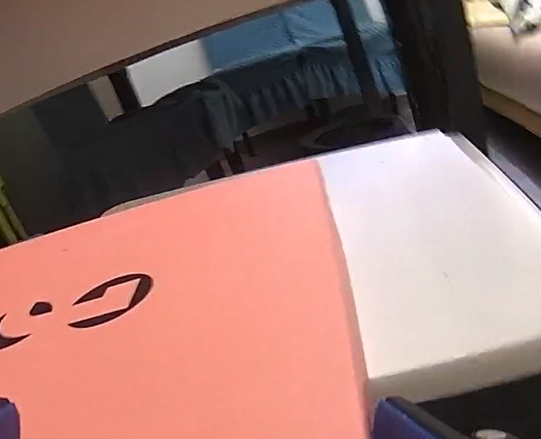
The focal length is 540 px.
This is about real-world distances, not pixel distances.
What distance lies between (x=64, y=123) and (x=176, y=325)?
1.320 metres

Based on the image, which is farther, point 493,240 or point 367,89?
point 367,89

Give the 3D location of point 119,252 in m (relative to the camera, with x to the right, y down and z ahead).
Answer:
(-0.090, 0.019, 0.318)

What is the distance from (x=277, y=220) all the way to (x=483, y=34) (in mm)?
1328

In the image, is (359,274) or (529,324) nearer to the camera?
(529,324)

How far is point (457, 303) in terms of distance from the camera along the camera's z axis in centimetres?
25.0

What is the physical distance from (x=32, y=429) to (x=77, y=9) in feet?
1.865

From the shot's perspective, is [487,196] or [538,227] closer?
[538,227]

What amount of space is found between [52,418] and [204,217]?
0.179 meters

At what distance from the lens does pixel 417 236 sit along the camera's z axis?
32.2cm

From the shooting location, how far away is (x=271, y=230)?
28.0 centimetres

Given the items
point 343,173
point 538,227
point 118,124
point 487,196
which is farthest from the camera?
point 118,124

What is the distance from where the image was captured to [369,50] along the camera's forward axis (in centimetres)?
173.5

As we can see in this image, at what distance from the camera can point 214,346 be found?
0.191m

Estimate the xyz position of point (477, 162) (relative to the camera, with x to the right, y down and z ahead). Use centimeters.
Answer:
(16.4, -4.7, 41.0)

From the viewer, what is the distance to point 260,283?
229 mm

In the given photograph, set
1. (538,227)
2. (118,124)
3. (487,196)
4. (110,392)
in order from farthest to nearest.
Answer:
(118,124), (487,196), (538,227), (110,392)

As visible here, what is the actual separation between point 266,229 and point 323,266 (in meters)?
0.062

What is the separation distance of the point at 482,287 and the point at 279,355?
0.130 meters

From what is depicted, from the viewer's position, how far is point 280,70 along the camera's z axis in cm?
194.3

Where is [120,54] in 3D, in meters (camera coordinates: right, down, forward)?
(-0.179, -0.206, 0.634)

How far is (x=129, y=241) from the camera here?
0.335 meters

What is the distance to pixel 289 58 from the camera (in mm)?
1920
